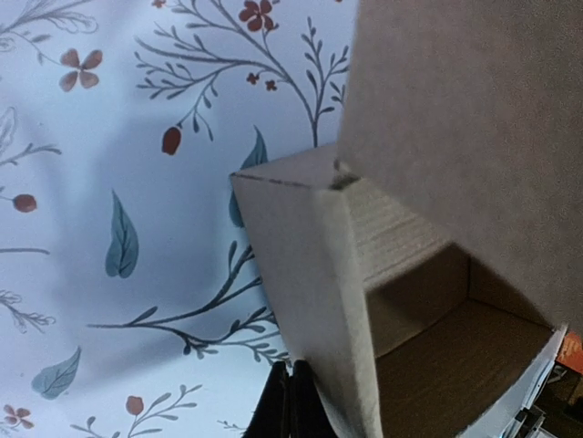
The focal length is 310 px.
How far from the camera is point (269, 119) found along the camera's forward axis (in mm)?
98

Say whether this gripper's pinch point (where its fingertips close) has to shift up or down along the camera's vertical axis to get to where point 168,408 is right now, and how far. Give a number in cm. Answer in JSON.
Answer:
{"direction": "down", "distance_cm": 2.6}

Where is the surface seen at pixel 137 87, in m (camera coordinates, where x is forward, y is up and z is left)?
(0.078, 0.037, 0.044)

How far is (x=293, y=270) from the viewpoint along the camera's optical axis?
7.2cm

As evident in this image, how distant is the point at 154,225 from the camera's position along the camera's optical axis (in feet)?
0.29

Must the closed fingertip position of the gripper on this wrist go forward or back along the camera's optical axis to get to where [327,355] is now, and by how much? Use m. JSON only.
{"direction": "back", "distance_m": 0.023}

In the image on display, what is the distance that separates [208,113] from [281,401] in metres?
0.08

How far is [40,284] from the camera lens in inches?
2.94

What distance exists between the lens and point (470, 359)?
4.46 inches

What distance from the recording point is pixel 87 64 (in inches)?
2.72

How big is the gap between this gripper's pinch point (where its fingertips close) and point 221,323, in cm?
3.1

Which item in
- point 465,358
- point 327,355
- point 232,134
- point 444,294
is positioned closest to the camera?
point 327,355

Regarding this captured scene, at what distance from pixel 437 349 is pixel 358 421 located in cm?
8.2

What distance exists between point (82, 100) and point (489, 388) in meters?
0.18

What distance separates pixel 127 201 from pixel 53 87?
42 mm

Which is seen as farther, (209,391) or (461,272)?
(461,272)

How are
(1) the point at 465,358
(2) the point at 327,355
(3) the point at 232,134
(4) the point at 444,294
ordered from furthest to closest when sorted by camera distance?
(4) the point at 444,294 > (1) the point at 465,358 > (3) the point at 232,134 > (2) the point at 327,355

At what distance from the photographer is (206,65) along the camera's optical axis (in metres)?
0.09

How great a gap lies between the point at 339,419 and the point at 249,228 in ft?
0.21

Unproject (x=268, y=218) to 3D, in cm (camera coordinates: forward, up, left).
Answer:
(7.6, -0.1, 0.5)

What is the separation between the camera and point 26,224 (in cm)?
7.0

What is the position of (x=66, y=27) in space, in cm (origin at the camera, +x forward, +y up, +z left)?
(6.3, 5.4, 6.4)

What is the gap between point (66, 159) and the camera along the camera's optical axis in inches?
2.86

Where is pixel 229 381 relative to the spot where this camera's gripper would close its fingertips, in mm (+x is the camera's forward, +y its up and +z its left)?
(20, -16, 25)

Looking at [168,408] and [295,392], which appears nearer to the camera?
[295,392]
